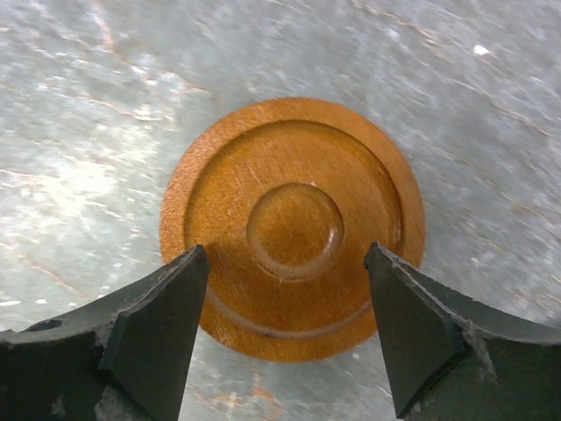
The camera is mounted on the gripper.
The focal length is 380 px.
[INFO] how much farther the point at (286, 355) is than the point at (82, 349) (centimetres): 9.9
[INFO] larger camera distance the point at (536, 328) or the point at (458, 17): point at (458, 17)
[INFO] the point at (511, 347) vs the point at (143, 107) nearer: point at (511, 347)
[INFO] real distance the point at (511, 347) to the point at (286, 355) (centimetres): 11.9
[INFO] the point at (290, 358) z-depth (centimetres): 16.0
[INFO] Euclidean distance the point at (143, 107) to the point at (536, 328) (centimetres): 15.2
